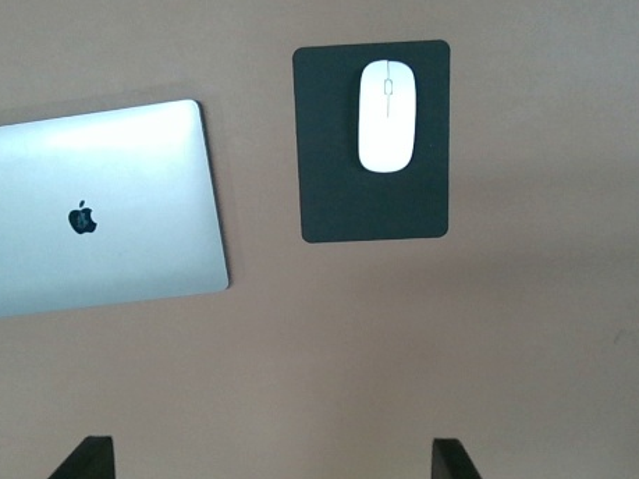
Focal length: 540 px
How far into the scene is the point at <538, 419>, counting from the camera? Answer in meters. The camera is 0.663 m from the point at <538, 419>.
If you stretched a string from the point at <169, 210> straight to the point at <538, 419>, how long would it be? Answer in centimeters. The distance is about 51.0 cm.
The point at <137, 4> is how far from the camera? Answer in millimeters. Estimated at 560 mm.
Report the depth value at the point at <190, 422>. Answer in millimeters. That's 659 mm.
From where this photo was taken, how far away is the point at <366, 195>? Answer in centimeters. That's 60.3 cm.
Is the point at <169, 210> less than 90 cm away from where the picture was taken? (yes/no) yes
